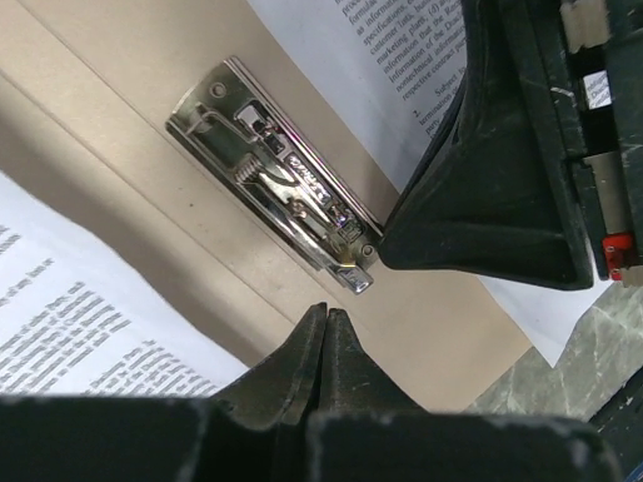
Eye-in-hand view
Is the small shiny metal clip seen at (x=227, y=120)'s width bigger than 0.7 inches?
Yes.
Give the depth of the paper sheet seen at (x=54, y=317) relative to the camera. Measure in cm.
It's 18.1 centimeters away.
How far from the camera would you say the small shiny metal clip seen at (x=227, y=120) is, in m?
I'd say 0.176 meters.
